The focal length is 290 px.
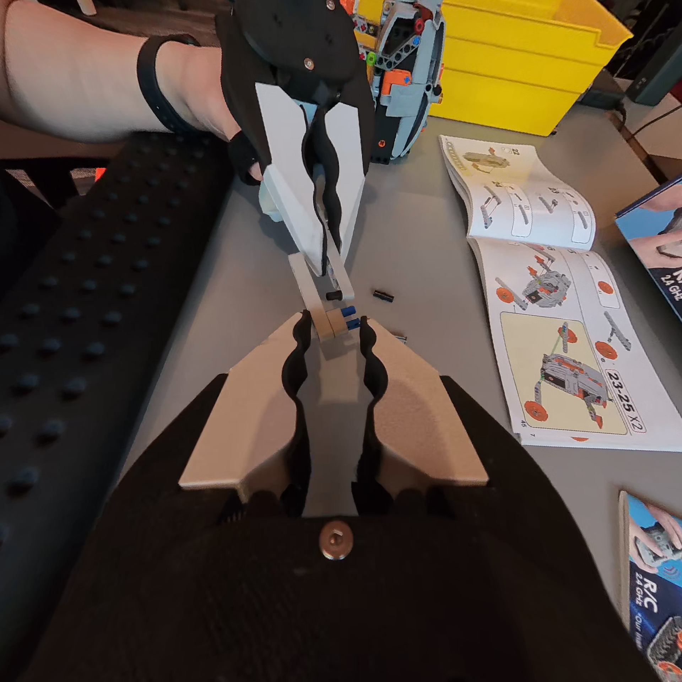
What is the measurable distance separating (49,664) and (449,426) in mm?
82

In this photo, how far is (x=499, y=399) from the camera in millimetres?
196

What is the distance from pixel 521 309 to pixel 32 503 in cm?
31.4

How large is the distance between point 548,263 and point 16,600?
0.380m

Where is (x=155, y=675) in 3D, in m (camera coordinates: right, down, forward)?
(-0.024, 0.043, 0.037)

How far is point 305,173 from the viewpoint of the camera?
6.38 inches

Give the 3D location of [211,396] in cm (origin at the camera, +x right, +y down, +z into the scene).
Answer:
(-3.9, 1.7, 8.6)

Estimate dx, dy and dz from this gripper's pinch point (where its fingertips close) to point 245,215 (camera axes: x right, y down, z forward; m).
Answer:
(-0.084, -0.099, 0.102)

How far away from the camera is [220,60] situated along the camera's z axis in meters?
0.200

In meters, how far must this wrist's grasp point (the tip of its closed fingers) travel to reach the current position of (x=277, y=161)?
0.090

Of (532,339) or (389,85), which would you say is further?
(389,85)

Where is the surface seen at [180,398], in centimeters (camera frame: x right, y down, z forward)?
(-9.7, 3.5, 17.3)

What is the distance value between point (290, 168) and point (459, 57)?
323mm

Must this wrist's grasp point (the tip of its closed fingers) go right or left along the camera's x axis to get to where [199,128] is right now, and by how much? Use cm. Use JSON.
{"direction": "left", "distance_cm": 12.5}

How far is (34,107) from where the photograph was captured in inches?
10.06

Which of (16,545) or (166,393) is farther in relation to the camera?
(166,393)

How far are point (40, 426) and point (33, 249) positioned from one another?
188mm

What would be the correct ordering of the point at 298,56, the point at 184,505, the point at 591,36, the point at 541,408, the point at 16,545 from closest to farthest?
the point at 184,505
the point at 16,545
the point at 298,56
the point at 541,408
the point at 591,36

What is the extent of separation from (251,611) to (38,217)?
1.185ft

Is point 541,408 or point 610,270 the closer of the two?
point 541,408

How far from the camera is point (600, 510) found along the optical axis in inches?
6.61

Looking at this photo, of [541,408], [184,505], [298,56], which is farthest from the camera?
[541,408]

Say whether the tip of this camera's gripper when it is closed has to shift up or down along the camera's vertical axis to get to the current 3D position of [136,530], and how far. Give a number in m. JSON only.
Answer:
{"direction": "down", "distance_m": 0.050}

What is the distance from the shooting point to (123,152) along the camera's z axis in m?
0.248

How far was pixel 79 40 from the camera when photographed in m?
0.233

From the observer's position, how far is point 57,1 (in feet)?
6.120

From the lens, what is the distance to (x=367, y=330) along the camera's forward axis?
0.121 meters
